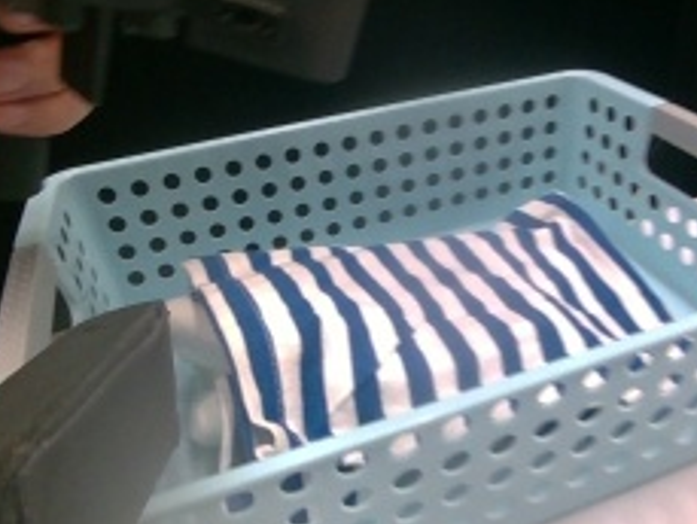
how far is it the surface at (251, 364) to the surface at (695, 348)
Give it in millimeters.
roughly 137 millimetres
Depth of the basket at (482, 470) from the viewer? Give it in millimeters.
Depth: 192 millimetres.
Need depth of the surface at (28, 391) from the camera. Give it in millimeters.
The camera is 73 millimetres from the surface at (28, 391).
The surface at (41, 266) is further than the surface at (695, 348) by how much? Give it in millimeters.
Depth difference is 61 millimetres.
